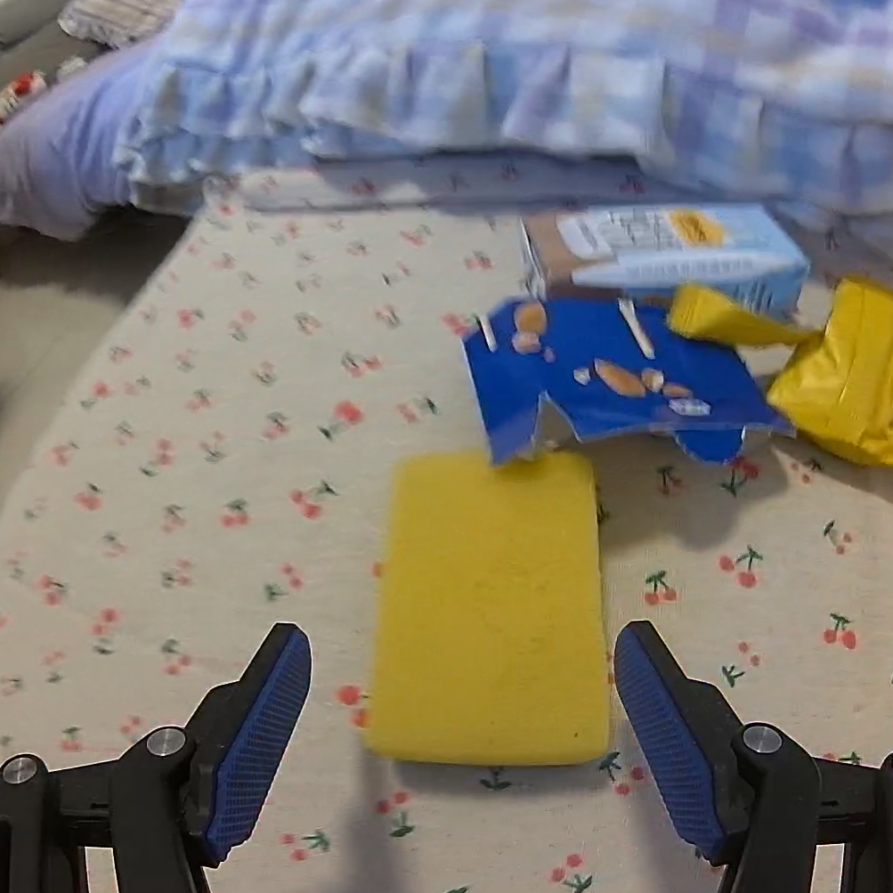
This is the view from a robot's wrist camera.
Camera-frame coordinates of the yellow sponge (x forward, y left, z up), in cm?
(12.9, -0.7, -4.4)

Tell me the x, y and z of the yellow wrapper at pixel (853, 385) as seen from the camera, in cm, with x forward, y left, z up.
(17.1, -15.0, 4.1)

